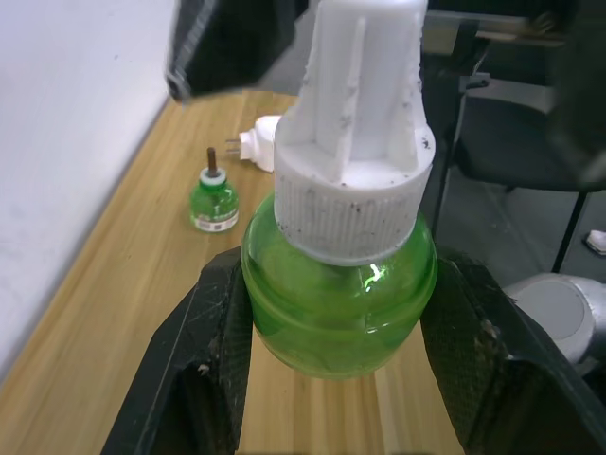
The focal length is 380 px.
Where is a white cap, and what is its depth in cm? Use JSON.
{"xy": [356, 142], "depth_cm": 5.7}
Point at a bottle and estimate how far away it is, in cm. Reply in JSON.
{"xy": [213, 198], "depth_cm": 33.2}
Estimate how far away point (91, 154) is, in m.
0.330
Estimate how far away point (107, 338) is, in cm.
26.1
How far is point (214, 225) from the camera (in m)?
0.343
